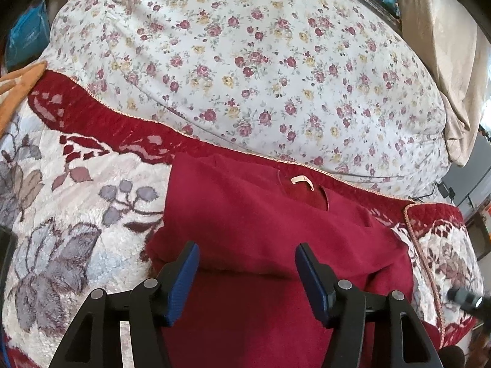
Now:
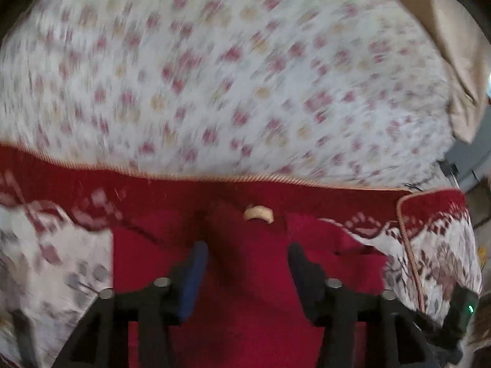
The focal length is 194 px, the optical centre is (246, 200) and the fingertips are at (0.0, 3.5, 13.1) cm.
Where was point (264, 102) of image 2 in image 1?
[309, 102]
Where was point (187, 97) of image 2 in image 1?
[253, 83]
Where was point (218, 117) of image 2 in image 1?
[274, 104]
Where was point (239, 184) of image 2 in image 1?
[282, 163]
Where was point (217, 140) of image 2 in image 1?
[270, 122]
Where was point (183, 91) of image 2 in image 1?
[251, 78]
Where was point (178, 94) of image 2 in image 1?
[246, 79]
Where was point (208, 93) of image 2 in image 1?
[269, 84]
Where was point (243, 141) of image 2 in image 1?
[290, 127]
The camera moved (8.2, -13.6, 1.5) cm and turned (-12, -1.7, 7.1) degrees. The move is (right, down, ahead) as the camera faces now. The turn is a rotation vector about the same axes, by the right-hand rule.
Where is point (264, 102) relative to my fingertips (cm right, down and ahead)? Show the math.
In image 1: (309, 102)
Lens distortion: too large to triangulate
Estimated depth ≈ 29.1 cm
Right of the camera ≈ 3.0 cm
Down from the camera ≈ -16.2 cm
Offset = (right, down, depth) - fingertips = (3.0, -16.2, 29.1) - (0.0, 3.5, 13.1) = (3.0, -19.7, 16.0) cm
If I closed now, would that point be between the fingertips? no
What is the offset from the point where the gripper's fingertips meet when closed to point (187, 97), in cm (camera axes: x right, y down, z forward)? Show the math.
In image 1: (253, 83)
Lens distortion: too large to triangulate
Estimated depth ≈ 26.4 cm
Right of the camera ≈ -9.3 cm
Down from the camera ≈ -16.2 cm
Offset = (right, down, depth) - fingertips = (-9.3, -16.2, 26.4) - (0.0, 3.5, 13.1) = (-9.3, -19.7, 13.3) cm
If I closed now, would that point be between the fingertips? no
